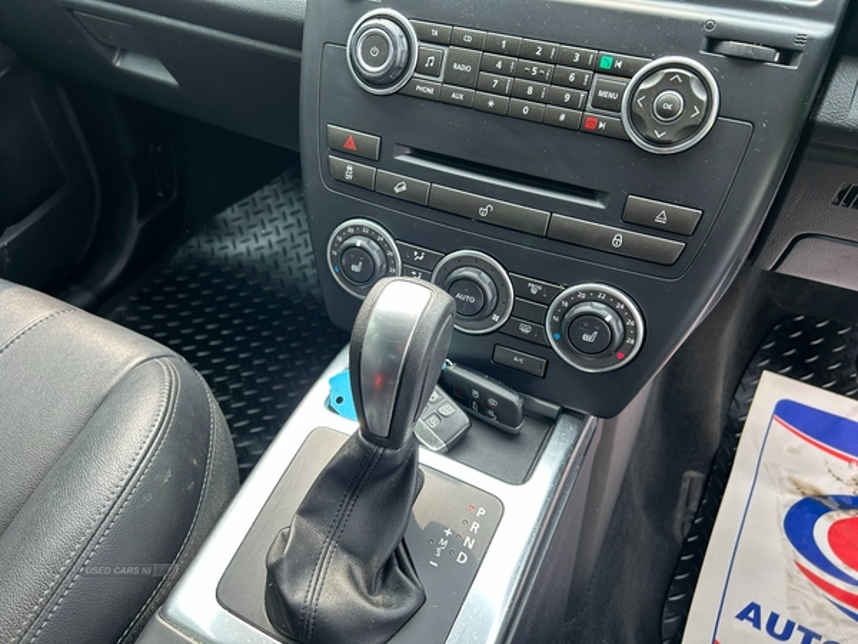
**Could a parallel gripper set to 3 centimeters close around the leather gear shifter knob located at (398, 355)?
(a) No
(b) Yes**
a

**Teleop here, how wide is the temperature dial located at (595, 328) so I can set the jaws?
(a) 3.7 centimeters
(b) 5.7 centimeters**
b

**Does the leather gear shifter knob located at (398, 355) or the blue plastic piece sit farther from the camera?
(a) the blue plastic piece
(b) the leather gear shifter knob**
a

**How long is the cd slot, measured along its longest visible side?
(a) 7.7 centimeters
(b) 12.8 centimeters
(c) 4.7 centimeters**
b

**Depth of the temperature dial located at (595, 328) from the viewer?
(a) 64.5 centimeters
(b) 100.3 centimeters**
a

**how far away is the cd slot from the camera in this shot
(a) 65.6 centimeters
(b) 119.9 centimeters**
a

